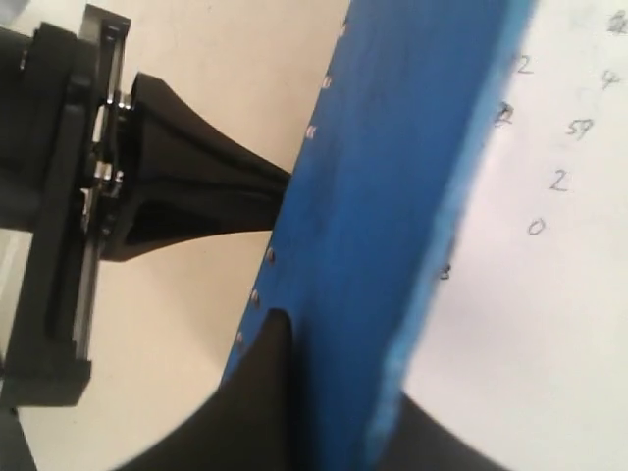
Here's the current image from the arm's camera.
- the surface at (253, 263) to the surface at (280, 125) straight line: 6.5 centimetres
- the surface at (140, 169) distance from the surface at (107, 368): 18.3 centimetres
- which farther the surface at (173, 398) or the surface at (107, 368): the surface at (107, 368)
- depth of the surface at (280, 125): 22.3 centimetres
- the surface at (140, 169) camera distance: 16.4 centimetres
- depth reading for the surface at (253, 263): 22.5 centimetres
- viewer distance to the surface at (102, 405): 29.4 centimetres
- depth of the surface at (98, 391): 29.9 centimetres
